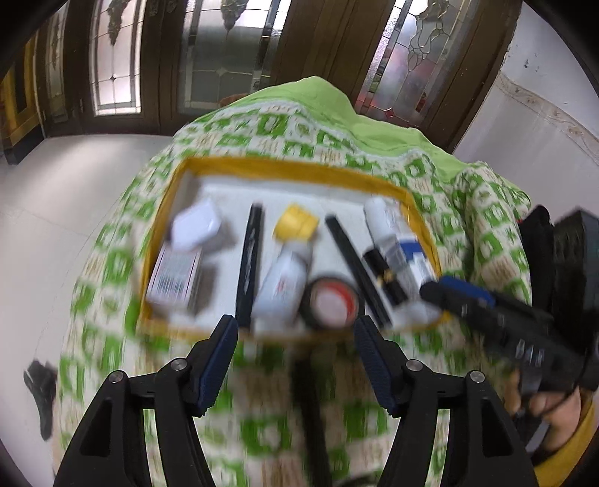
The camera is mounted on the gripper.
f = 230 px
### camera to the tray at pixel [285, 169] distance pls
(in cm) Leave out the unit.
25.5

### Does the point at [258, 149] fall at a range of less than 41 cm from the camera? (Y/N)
Y

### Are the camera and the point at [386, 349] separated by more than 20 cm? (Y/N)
N

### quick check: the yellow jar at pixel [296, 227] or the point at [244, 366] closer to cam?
point at [244, 366]

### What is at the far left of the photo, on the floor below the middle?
It looks like a dark shoe or sandal.

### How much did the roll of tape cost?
The photo doesn't show what the tape cost, so I can't tell.

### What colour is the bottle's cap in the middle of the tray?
The cap is yellow.

